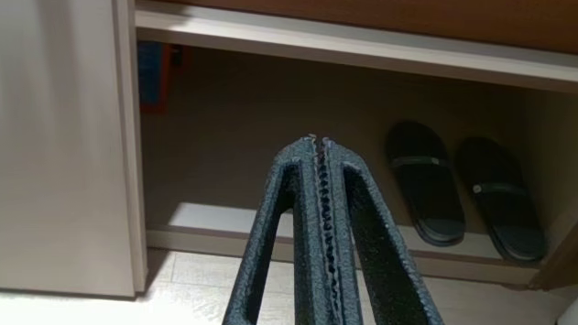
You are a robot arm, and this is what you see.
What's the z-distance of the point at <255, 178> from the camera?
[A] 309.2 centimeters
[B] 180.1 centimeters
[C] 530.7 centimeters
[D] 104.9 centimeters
[D] 104.9 centimeters
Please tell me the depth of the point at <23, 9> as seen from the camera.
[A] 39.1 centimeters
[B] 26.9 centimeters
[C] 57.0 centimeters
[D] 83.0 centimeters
[C] 57.0 centimeters
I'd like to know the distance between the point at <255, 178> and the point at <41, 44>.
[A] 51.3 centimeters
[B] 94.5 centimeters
[A] 51.3 centimeters
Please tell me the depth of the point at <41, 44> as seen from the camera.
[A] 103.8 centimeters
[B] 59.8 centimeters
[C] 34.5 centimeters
[B] 59.8 centimeters
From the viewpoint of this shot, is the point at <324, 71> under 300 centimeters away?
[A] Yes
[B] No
[A] Yes
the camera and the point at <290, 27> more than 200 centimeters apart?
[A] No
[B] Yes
[A] No
